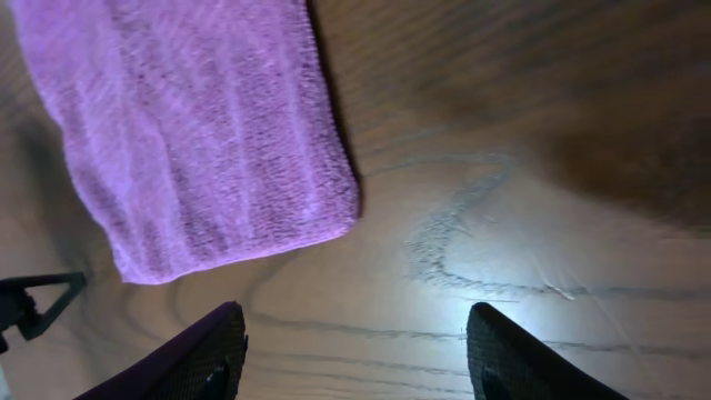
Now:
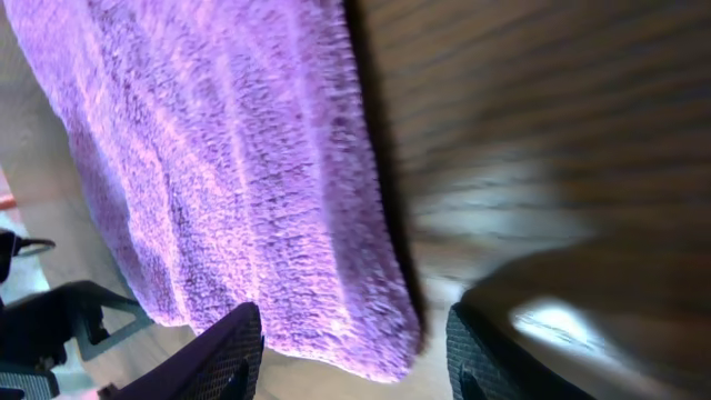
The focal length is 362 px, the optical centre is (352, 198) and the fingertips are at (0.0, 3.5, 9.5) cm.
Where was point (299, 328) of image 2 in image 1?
[279, 226]
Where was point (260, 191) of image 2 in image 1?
[252, 128]
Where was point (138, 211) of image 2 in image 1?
[137, 181]
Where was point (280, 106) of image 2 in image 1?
[266, 69]
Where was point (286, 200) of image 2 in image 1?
[270, 132]
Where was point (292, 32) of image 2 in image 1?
[276, 20]
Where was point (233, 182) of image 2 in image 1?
[228, 134]
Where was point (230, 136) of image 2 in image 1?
[227, 99]
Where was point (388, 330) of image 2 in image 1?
[339, 190]
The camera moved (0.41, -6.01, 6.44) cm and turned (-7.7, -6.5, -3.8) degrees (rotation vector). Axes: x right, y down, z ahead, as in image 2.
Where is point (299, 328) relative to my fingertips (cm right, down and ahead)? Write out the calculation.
In image 1: (279, 226)
Lens distortion: small
Without the rotation = (279, 226) rotated by (7.7, 6.5, 3.8) degrees = (321, 174)
Parallax in y = 174 - 328 = -154 px
Pixels from centre = 174 - 198 = -24 px
Depth = (focal length * move down - pixels from centre * move ahead) / parallax = (362 * (-6.01) - (-24) * 6.44) / (-154) = (-2175.62 - (-154.56)) / (-154) = -2021.06 / (-154) = 13.1 cm
Right of the camera = (x - centre x) * depth / focal length = (299 - 352) * 13.1 / 362 = -1.9 cm
Down from the camera = (y - centre y) * depth / focal length = (328 - 198) * 13.1 / 362 = 4.7 cm
From the fingertips = (right, down, depth) - fingertips = (-1.9, 4.7, 13.1) - (0.0, 3.5, 9.5) = (-1.9, 1.2, 3.6) cm
Between the fingers? no
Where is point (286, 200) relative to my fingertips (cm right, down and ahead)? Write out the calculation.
In image 1: (270, 132)
Lens distortion: small
Without the rotation = (270, 132) rotated by (7.7, 6.5, 3.8) degrees = (316, 78)
Parallax in y = 78 - 200 = -122 px
Pixels from centre = 78 - 198 = -120 px
Depth = (focal length * move down - pixels from centre * move ahead) / parallax = (362 * (-6.01) - (-120) * 6.44) / (-122) = (-2175.62 - (-772.8)) / (-122) = -1402.82 / (-122) = 11.5 cm
Right of the camera = (x - centre x) * depth / focal length = (286 - 352) * 11.5 / 362 = -2.1 cm
Down from the camera = (y - centre y) * depth / focal length = (200 - 198) * 11.5 / 362 = 0.1 cm
From the fingertips = (right, down, depth) - fingertips = (-2.1, 0.1, 11.5) - (0.0, 3.5, 9.5) = (-2.1, -3.4, 2.0) cm
Between the fingers? no
